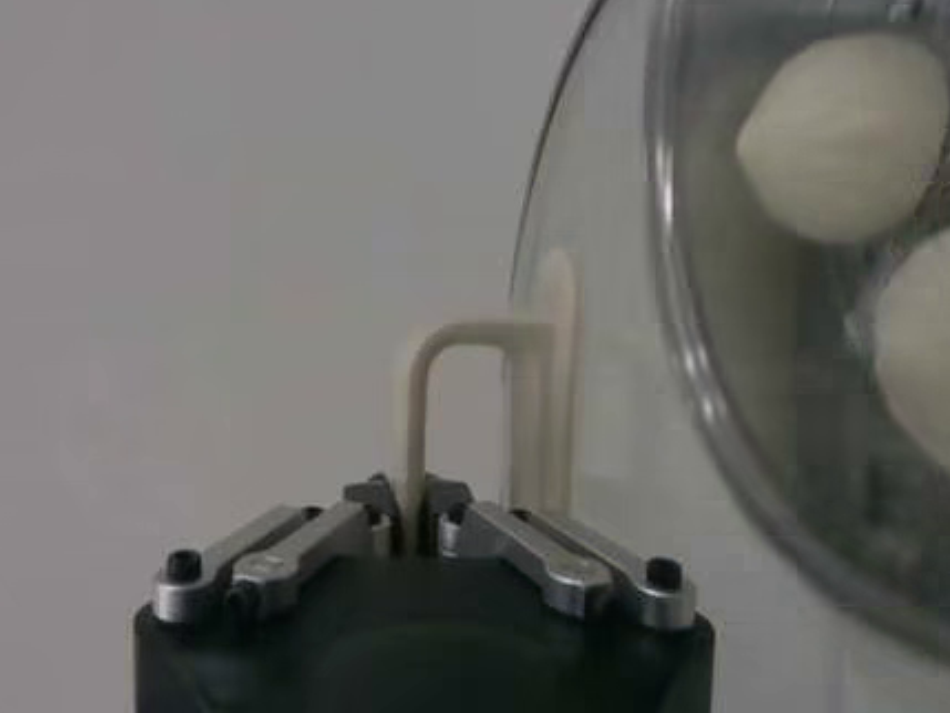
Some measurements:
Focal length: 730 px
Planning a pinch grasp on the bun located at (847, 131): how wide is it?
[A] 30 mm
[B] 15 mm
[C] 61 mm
[C] 61 mm
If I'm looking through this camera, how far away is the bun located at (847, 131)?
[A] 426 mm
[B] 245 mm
[B] 245 mm
